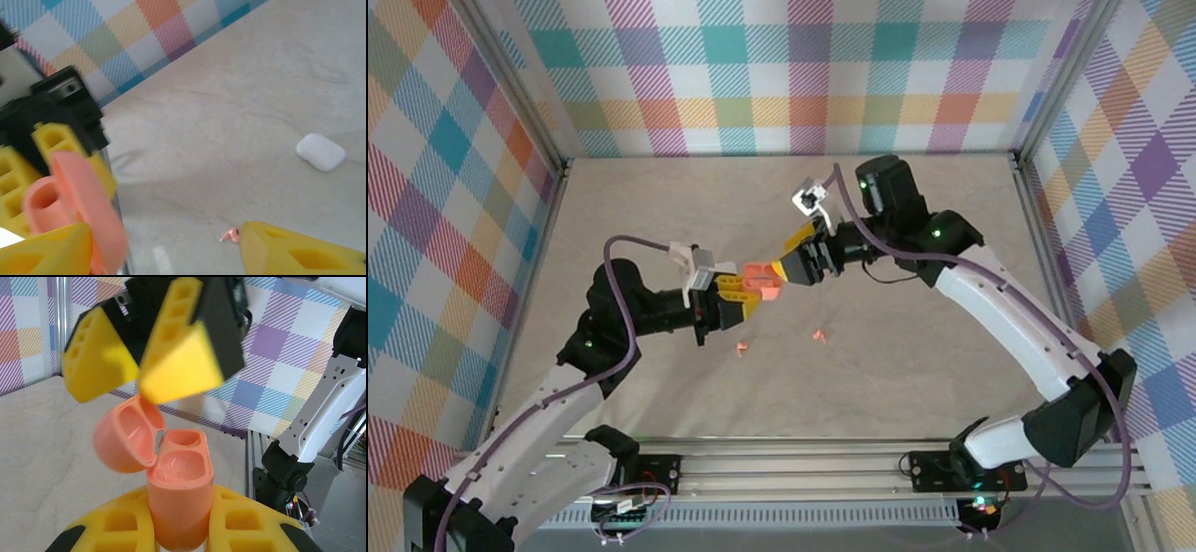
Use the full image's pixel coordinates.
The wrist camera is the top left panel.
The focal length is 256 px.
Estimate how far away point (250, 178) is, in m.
0.415
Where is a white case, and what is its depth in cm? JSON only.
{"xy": [320, 152], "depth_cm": 36.8}
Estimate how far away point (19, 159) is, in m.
0.146
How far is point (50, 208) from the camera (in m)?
0.121
